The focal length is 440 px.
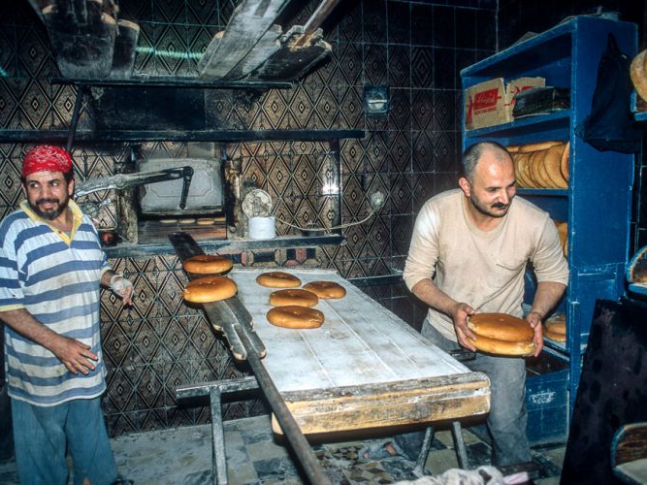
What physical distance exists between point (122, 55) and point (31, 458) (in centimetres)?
266

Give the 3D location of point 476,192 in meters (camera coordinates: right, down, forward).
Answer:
(0.96, -0.31, 2.80)

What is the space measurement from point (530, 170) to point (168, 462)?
3872 mm

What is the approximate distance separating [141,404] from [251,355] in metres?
2.88

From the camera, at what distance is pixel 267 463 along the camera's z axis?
3610 mm

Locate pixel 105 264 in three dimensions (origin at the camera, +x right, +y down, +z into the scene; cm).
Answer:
(-158, 16, 319)

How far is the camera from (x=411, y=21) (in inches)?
176

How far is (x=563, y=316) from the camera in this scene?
3725 mm

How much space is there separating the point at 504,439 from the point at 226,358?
8.38 ft

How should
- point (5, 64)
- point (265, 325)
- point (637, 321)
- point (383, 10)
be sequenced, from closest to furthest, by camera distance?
point (265, 325)
point (637, 321)
point (5, 64)
point (383, 10)

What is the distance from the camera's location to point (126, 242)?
12.9 feet

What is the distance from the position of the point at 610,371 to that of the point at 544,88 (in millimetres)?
2012

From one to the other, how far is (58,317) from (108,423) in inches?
69.0

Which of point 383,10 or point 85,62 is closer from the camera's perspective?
point 85,62

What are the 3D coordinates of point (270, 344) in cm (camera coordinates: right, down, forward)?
(-26, 50, 215)

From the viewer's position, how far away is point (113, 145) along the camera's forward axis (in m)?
3.89

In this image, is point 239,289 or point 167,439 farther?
point 167,439

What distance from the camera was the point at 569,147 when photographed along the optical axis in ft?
10.3

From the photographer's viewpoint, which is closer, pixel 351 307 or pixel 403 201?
pixel 351 307

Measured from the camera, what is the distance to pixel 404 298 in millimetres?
4734

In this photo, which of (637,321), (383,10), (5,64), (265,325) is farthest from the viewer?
(383,10)

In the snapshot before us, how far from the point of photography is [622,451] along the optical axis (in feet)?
6.95

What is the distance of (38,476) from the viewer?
2729 millimetres
